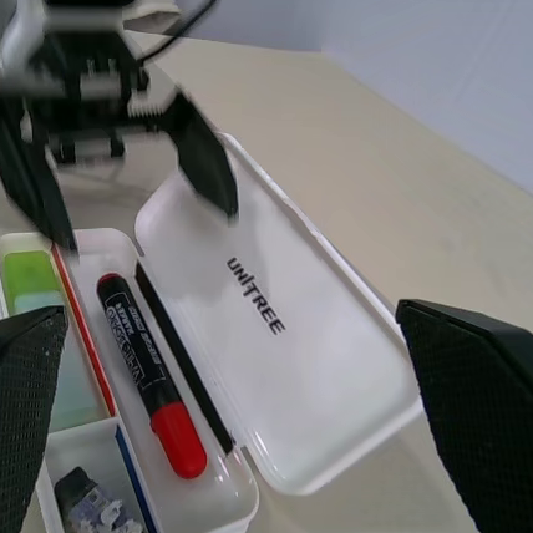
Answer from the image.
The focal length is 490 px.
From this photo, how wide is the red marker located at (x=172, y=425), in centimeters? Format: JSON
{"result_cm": 1.7}
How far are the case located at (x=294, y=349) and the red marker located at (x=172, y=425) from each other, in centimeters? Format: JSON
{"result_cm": 6.6}
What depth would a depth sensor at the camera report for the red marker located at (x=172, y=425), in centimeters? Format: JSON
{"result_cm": 22.8}
